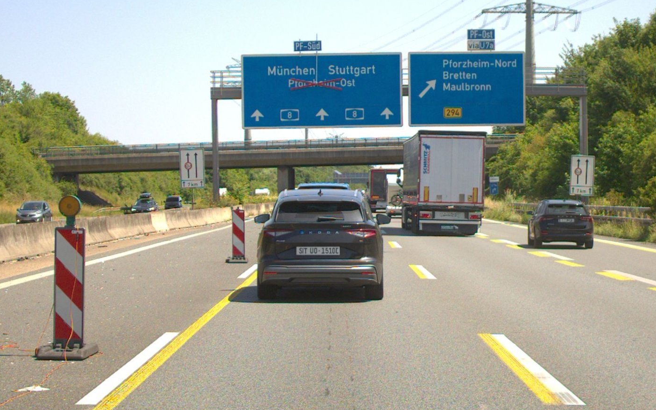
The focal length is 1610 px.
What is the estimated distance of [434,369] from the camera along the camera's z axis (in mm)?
13970

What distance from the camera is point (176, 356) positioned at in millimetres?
14878

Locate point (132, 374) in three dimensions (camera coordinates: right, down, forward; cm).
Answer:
(-164, 141, 1350)

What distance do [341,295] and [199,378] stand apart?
10.9 metres

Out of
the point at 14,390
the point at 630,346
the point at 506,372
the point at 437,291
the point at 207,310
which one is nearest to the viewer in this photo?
the point at 14,390

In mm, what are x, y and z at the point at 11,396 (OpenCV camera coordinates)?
(-2341, 1402, 11962)

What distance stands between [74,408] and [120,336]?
5563 mm

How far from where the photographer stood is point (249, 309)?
21.1 m

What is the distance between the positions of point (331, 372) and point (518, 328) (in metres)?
4.91

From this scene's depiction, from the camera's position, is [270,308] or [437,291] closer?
[270,308]

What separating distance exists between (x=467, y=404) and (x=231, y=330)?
6457 millimetres

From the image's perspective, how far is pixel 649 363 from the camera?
14.9 meters

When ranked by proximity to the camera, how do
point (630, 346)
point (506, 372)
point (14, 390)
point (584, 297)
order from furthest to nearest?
point (584, 297) > point (630, 346) > point (506, 372) > point (14, 390)

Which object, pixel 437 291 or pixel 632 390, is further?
pixel 437 291

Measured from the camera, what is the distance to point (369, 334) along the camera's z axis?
57.0ft

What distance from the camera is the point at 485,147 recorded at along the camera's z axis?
200ft

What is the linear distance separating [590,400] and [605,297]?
40.1 feet

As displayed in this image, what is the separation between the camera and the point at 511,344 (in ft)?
53.3

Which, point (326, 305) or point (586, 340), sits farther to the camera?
point (326, 305)

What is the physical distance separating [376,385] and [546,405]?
1.70 metres

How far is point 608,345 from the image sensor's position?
16.4 meters

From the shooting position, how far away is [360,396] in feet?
40.0

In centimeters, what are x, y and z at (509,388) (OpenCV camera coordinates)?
(143, 143, 1266)
